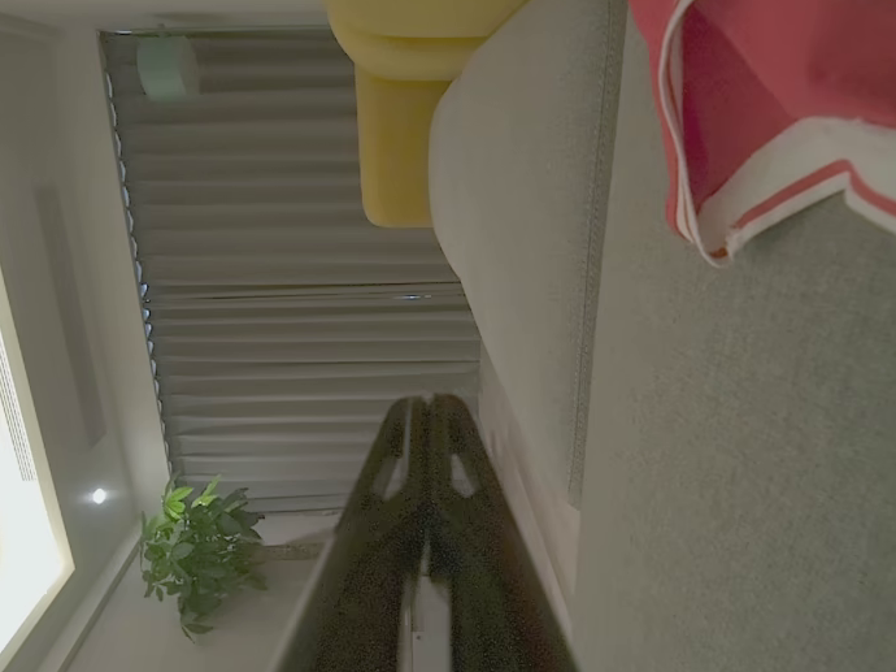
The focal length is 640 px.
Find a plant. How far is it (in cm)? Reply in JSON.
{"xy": [198, 536], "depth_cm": 345.9}
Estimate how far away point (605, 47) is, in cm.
52.3
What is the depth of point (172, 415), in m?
4.002
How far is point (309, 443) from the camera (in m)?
4.108
